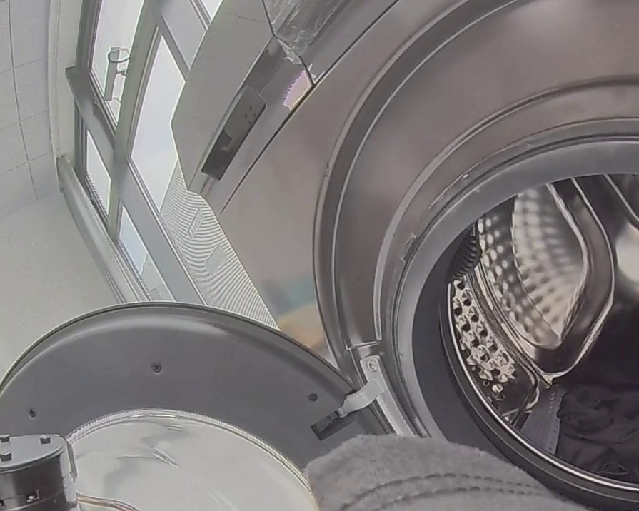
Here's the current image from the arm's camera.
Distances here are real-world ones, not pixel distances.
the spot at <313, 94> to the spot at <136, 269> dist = 3550 millimeters
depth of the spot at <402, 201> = 220 millimeters
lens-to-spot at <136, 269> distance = 3362 millimeters
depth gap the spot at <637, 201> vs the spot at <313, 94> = 84 millimeters
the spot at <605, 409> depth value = 320 millimeters
